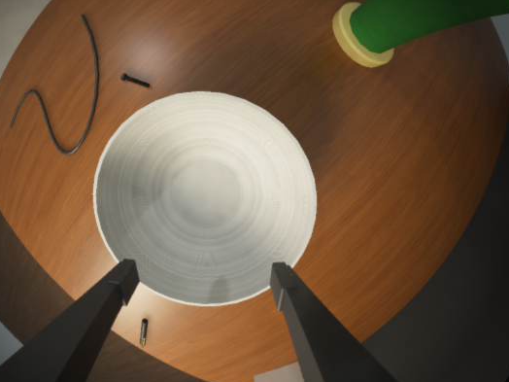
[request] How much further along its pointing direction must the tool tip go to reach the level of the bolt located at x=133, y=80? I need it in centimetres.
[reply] About 12.6 cm, forward only.
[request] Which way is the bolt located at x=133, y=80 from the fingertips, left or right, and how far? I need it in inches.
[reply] Approximately 3.4 in left.
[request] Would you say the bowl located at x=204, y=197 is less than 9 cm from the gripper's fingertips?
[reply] No
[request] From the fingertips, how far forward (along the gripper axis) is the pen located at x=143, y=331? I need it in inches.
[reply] Estimated 4.9 in.
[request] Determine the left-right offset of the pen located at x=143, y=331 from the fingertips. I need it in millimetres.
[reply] Just about 120 mm left.
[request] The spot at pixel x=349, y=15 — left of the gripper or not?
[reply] No
